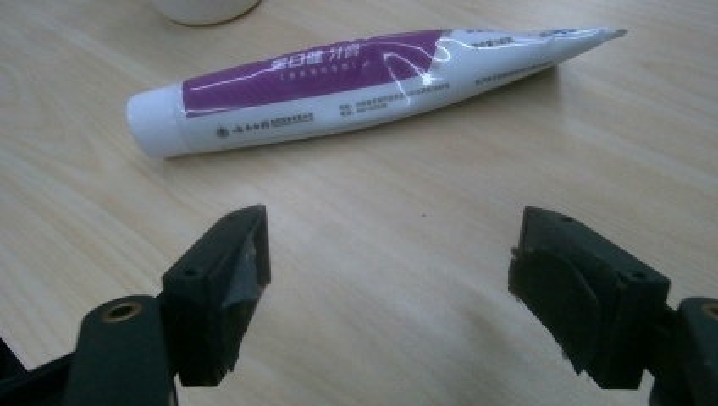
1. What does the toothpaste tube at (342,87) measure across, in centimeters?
3.4 cm
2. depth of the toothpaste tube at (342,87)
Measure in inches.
5.9 in
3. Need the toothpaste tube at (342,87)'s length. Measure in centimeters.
19.4 cm
